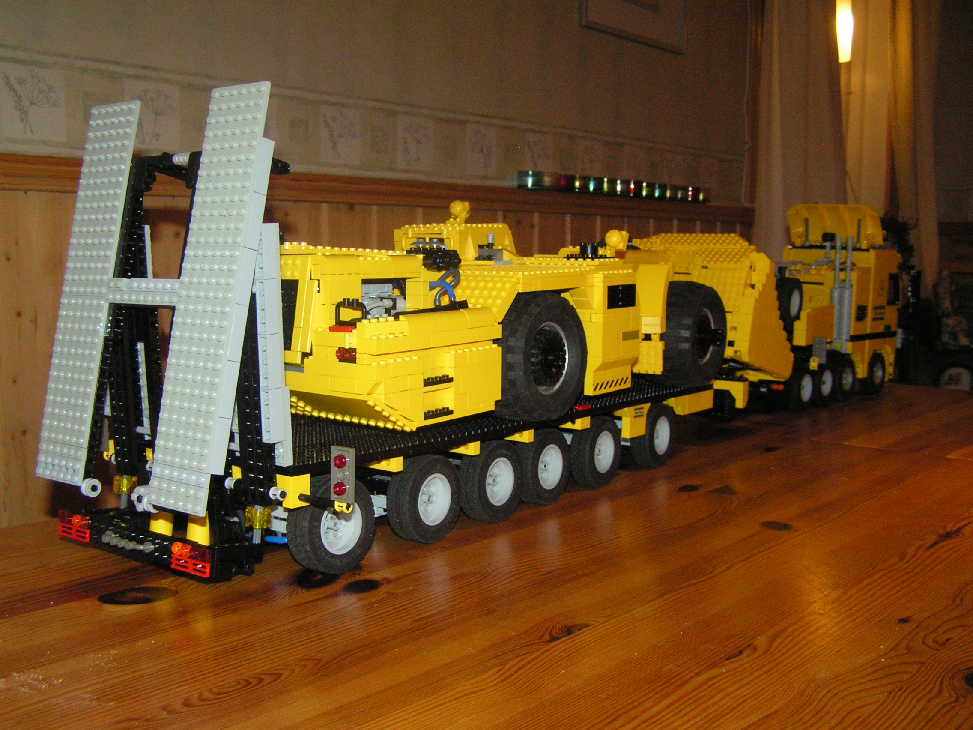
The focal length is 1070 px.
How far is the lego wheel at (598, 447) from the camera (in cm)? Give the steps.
Opposite edges: (595, 416), (595, 488)
True size ~ 6.3 cm
Size in pixels = 488 - 416 = 72 px
Distance = focal length * true size / size in pixels = 1070 * 6.3 / 72 = 93.6 cm
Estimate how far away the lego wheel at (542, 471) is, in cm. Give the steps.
Opposite edges: (543, 428), (543, 505)
True size ~ 6.3 cm
Size in pixels = 505 - 428 = 77 px
Distance = focal length * true size / size in pixels = 1070 * 6.3 / 77 = 87.5 cm
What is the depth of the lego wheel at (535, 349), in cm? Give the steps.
Opposite edges: (548, 291), (537, 421)
True size ~ 10.2 cm
Size in pixels = sqrt((548 - 537)**2 + (421 - 291)**2) = 130 px
Distance = focal length * true size / size in pixels = 1070 * 10.2 / 130 = 84.0 cm
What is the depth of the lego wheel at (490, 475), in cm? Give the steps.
Opposite edges: (491, 440), (491, 522)
True size ~ 6.3 cm
Size in pixels = 522 - 440 = 82 px
Distance = focal length * true size / size in pixels = 1070 * 6.3 / 82 = 82.2 cm
